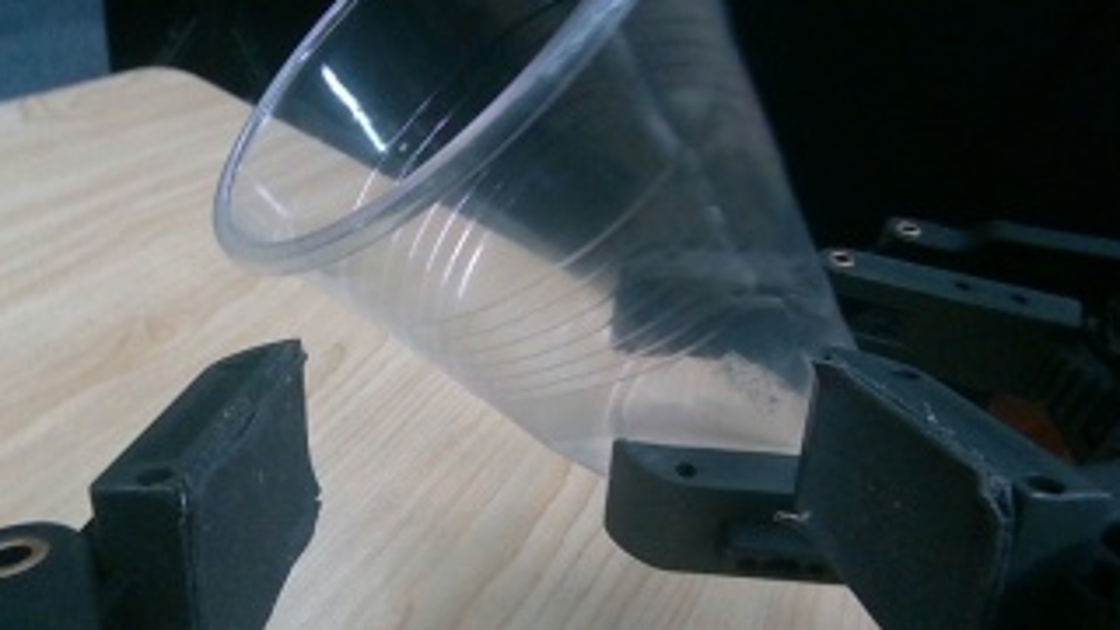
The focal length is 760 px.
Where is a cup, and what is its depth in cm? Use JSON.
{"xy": [505, 166], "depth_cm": 7.5}
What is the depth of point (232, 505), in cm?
7.6
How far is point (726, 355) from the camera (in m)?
0.11
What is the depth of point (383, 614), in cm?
24.4
